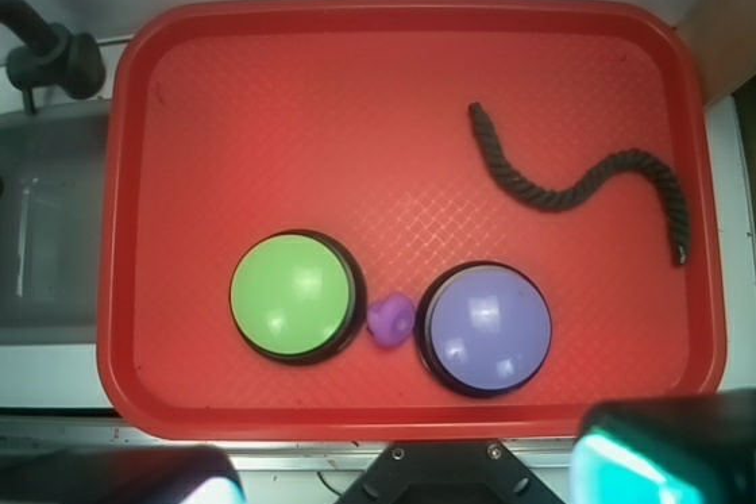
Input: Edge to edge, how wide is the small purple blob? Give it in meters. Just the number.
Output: 0.034
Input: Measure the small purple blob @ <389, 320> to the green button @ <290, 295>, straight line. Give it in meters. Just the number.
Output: 0.068
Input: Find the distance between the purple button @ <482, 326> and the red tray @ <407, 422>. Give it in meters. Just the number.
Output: 0.085
